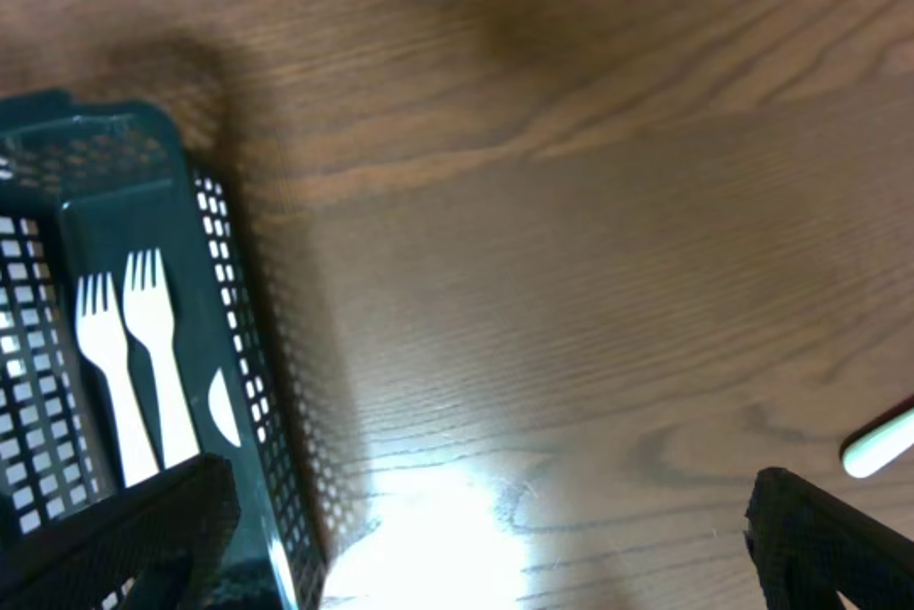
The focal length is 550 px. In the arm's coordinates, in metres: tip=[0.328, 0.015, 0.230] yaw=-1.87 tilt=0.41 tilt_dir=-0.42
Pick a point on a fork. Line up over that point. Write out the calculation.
Fork: pixel (99, 327)
Going straight down, the gripper lands at: (468, 352)
Error right in the picture ≈ -0.212 m
Error up in the picture ≈ 0.015 m
Picture right, in the arm's axes = (cos(yaw), sin(yaw)) = (cos(-1.87), sin(-1.87)) = (-0.295, -0.956)
Picture up, in the arm's axes = (-sin(yaw), cos(yaw)) = (0.956, -0.295)
Move = error right × picture right + error up × picture up = -0.212 × (-0.295, -0.956) + 0.015 × (0.956, -0.295) = (0.077, 0.198) m
Goal = tip + move = (0.328, 0.015) + (0.077, 0.198) = (0.405, 0.213) m
Length of the move = √(0.077² + 0.198²) = 0.212 m
Lined up already (within 0.02 m)? 0.212 ≥ 0.02, so no
